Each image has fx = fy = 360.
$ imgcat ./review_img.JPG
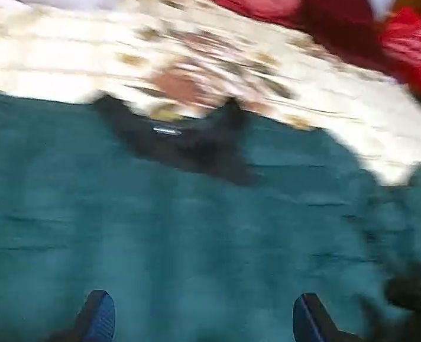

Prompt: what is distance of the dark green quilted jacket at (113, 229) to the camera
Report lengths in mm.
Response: Somewhere near 253mm.

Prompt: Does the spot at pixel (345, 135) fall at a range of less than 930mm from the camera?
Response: yes

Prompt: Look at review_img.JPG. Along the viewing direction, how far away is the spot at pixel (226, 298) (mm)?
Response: Roughly 241mm from the viewpoint.

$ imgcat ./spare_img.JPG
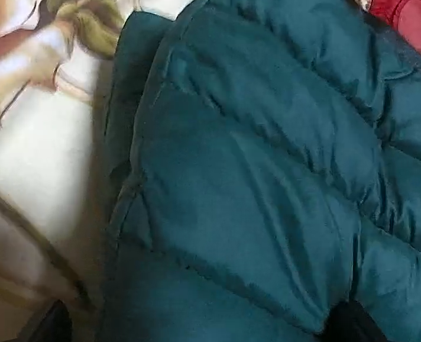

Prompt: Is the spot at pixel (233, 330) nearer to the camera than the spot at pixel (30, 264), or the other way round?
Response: The spot at pixel (233, 330) is closest.

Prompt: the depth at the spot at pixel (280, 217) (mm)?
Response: Approximately 91mm.

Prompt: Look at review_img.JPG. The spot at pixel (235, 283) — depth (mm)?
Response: That's 251mm.

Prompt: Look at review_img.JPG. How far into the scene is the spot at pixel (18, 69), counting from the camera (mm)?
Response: Somewhere near 401mm.

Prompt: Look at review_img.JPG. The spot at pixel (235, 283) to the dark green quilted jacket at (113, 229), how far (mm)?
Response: Looks like 96mm.

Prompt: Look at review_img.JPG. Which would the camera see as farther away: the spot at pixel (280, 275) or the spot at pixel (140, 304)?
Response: My answer is the spot at pixel (280, 275).

